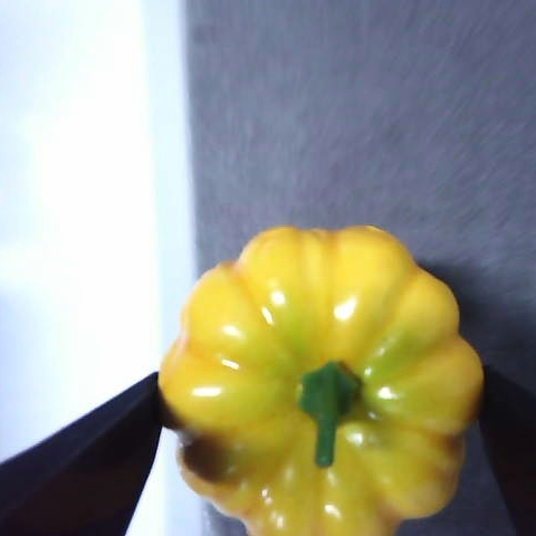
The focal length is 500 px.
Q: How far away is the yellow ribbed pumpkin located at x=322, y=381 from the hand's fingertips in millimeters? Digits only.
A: 29
